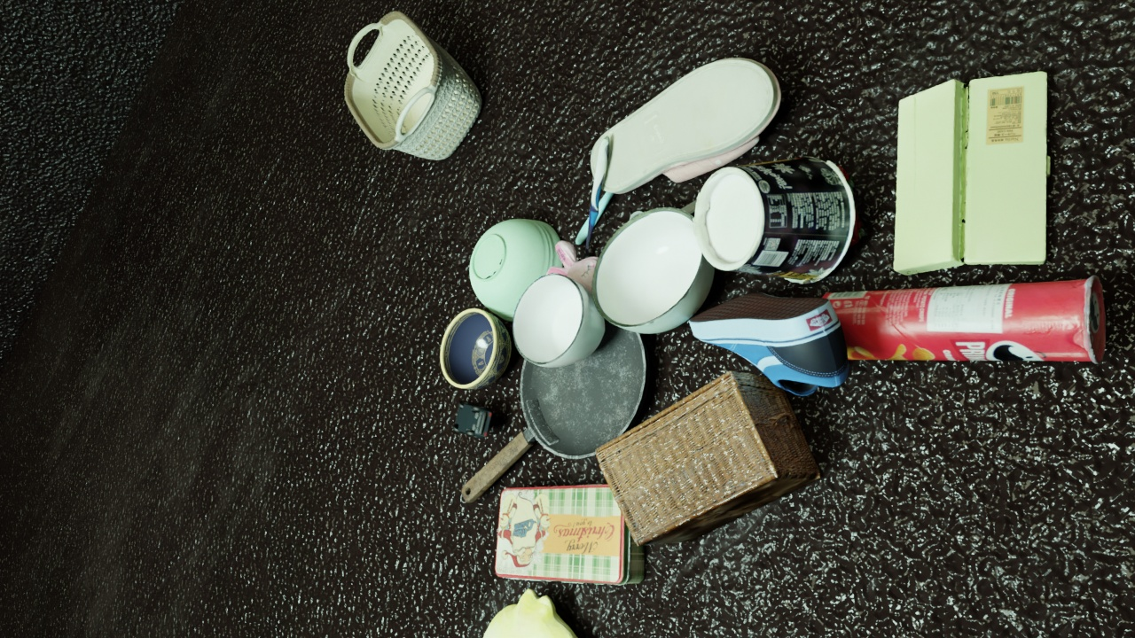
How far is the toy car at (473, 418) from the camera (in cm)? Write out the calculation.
Opposite edges: (456, 416), (490, 425)
Real span across the view ≈ 5.0 cm
Span in pixels = √((490 - 456)² + (425 - 416)²) = 35 px
Focal length ≈ 810 px
Distance from the camera = focal length · real span / span in pixels = 810 · 5.0 / 35 = 115.7 cm
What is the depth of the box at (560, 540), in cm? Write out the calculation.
Opposite edges: (495, 549), (642, 550)
Real span across the view ≈ 17.9 cm
Span in pixels = √((642 - 495)² + (550 - 549)²) = 147 px
Distance from the camera = focal length · real span / span in pixels = 810 · 17.9 / 147 = 98.6 cm
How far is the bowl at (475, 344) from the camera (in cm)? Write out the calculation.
Opposite edges: (475, 308), (475, 389)
Real span across the view ≈ 11.5 cm
Span in pixels = 389 - 308 = 81 px
Distance from the camera = focal length · real span / span in pixels = 810 · 11.5 / 81 = 115.0 cm
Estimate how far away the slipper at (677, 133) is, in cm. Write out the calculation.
Opposite edges: (596, 144), (774, 74)
Real span across the view ≈ 23.3 cm
Span in pixels = √((774 - 596)² + (144 - 74)²) = 191 px
Distance from the camera = focal length · real span / span in pixels = 810 · 23.3 / 191 = 98.8 cm
